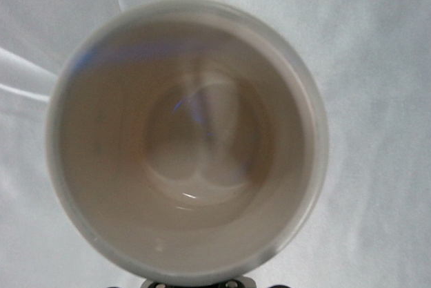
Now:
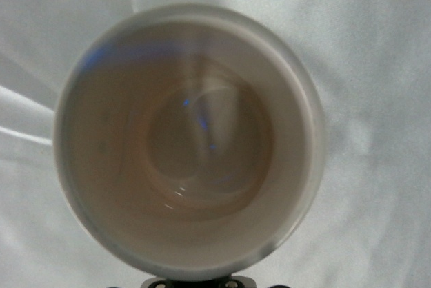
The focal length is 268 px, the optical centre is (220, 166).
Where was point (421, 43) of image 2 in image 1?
[357, 16]
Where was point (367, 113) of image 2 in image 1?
[316, 74]
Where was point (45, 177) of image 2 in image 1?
[39, 129]
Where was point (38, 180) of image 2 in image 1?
[33, 132]
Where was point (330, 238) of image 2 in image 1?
hidden
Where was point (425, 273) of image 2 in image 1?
[376, 218]
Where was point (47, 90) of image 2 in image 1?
[44, 53]
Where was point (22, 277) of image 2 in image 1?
[15, 220]
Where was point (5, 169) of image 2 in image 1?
[5, 122]
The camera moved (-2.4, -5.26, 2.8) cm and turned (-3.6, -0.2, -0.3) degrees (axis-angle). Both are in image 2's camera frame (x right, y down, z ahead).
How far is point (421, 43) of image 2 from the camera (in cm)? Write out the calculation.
Match in image 1: (357, 16)
Lens distortion: small
With the camera's turn undone = (357, 16) rotated by (3.6, 0.2, 0.3) degrees = (364, -6)
Parallax in x = 364 - 421 = -57 px
Pixels from centre = 364 - 220 = 144 px
Depth = (focal length * move right - pixels from centre * move ahead) / parallax = (268 * (-2.4) - 144 * 2.8) / (-57) = (-643.2 - 403.2) / (-57) = -1046.4 / (-57) = 18.4 cm
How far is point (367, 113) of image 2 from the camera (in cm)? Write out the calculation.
Match in image 1: (316, 74)
Lens distortion: small
With the camera's turn undone = (316, 74) rotated by (3.6, 0.2, 0.3) degrees = (320, 55)
Parallax in y = 55 - 113 = -58 px
Pixels from centre = 55 - 166 = -111 px
Depth = (focal length * move down - pixels from centre * move ahead) / parallax = (268 * (-5.26) - (-111) * 2.8) / (-58) = (-1409.68 - (-310.8)) / (-58) = -1098.88 / (-58) = 18.9 cm
